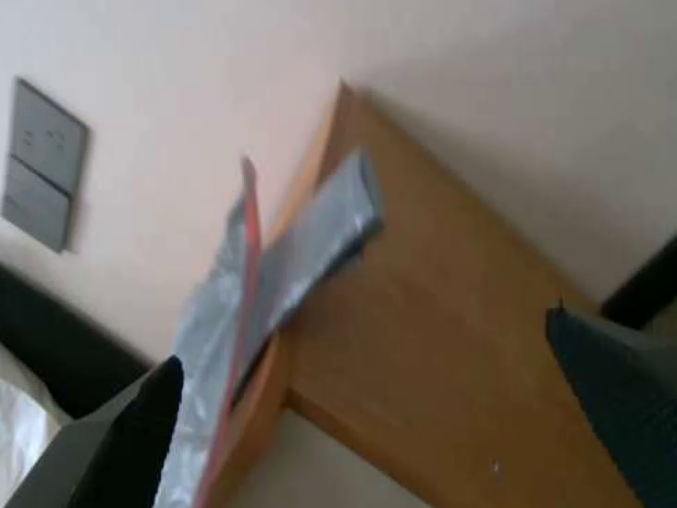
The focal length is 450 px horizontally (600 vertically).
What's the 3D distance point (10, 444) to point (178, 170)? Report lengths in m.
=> 0.369 m
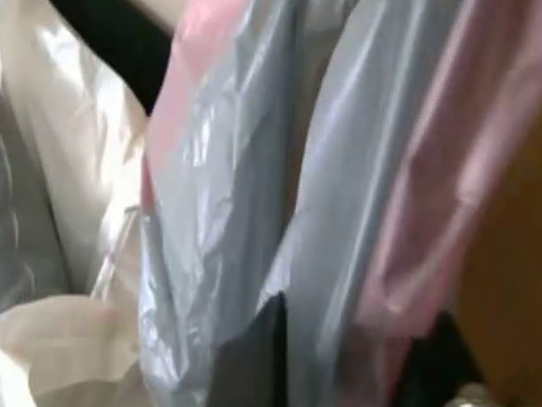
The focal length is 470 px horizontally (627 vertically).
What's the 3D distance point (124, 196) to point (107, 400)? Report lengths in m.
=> 0.288 m
